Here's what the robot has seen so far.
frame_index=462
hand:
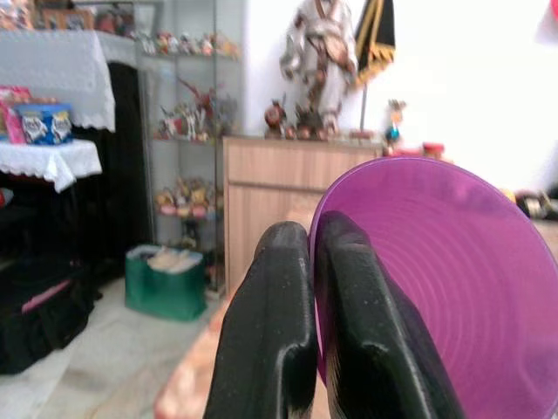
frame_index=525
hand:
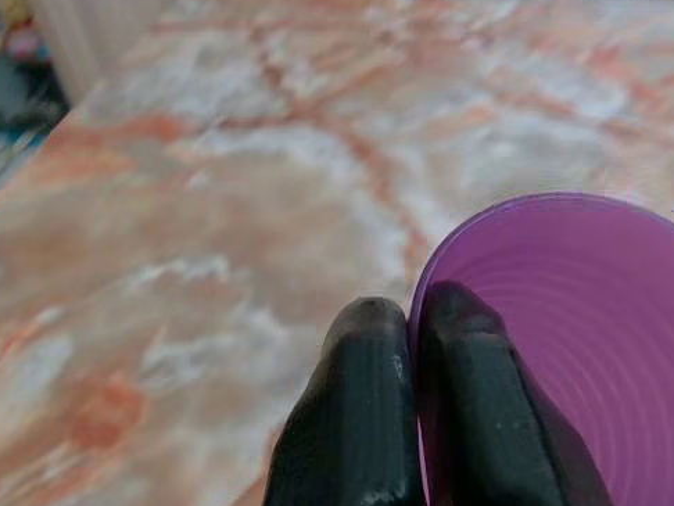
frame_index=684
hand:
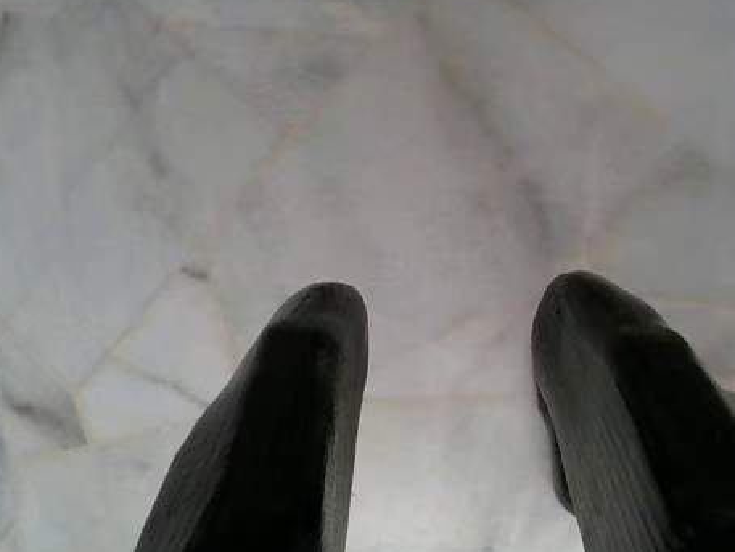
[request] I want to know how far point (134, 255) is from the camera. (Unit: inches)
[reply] 29.7 inches
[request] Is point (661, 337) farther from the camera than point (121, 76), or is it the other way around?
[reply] point (121, 76)
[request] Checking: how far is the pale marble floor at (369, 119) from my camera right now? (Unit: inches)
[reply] 27.1 inches
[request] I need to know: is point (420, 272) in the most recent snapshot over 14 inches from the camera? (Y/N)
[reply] Y
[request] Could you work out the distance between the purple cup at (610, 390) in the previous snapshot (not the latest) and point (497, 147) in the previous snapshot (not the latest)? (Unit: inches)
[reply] 13.4 inches
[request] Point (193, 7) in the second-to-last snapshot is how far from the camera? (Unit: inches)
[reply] 28.3 inches
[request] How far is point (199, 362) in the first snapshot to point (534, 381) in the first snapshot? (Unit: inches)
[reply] 15.2 inches
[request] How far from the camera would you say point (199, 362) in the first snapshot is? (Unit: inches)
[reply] 16.6 inches
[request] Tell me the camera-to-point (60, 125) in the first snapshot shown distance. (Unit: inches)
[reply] 58.5 inches
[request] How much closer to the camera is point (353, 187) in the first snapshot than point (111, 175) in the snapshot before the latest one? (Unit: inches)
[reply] 12.2 inches
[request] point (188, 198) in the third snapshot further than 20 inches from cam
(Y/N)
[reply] Y
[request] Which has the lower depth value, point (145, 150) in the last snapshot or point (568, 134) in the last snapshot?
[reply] point (568, 134) in the last snapshot
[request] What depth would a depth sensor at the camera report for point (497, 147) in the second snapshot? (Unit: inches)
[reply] 17.2 inches
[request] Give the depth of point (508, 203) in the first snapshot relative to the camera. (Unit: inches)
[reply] 4.6 inches
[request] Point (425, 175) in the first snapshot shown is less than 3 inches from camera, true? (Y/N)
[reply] N
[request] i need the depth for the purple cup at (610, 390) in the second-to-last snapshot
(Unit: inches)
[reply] 4.8 inches
